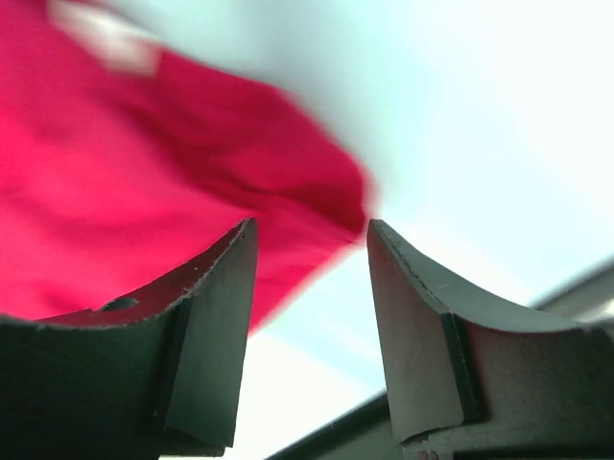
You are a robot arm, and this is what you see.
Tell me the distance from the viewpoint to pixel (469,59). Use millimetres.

181 millimetres

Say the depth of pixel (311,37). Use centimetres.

18 centimetres

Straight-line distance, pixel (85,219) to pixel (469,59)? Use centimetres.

23 centimetres

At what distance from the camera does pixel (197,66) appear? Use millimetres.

191 millimetres

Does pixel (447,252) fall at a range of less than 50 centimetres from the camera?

Yes

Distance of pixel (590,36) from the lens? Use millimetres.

173 millimetres

